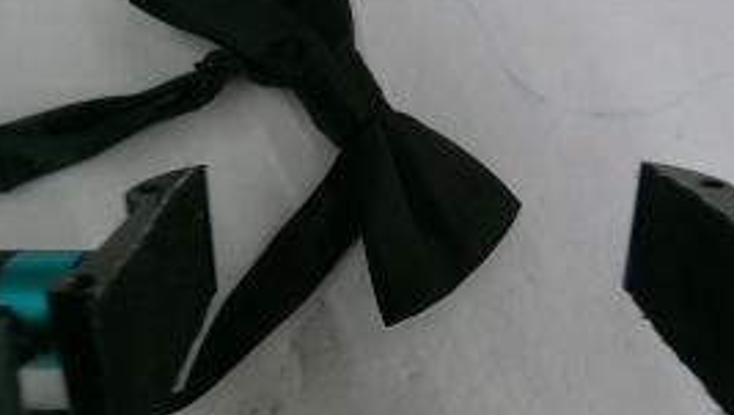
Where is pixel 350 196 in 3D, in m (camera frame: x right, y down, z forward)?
(-0.004, -0.003, 0.131)

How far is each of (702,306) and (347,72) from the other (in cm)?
7.8

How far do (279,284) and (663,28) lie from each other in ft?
0.390

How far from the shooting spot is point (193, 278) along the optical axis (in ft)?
0.309

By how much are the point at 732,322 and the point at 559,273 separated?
0.067 metres

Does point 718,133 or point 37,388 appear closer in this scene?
point 37,388

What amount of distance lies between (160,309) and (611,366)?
109 mm

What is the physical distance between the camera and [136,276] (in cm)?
7.2

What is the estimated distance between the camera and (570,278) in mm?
144

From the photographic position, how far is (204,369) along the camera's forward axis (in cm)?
12.8

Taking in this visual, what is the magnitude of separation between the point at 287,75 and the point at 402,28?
3.6cm

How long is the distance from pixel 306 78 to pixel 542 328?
7.9cm

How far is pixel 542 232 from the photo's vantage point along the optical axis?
14.5cm

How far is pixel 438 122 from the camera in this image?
144 millimetres

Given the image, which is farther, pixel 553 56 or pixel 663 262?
pixel 553 56

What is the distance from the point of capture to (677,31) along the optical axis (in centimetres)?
15.6

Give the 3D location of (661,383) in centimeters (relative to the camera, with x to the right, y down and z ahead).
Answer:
(7.0, 4.2, 14.5)

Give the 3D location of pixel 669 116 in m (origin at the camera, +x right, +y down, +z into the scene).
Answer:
(0.077, -0.023, 0.153)

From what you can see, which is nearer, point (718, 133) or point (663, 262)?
point (663, 262)

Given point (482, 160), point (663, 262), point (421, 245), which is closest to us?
point (663, 262)

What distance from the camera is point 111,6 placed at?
13.6 centimetres

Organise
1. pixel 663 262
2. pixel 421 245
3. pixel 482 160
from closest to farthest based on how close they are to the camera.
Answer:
pixel 663 262, pixel 421 245, pixel 482 160

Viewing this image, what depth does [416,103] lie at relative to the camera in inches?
5.66
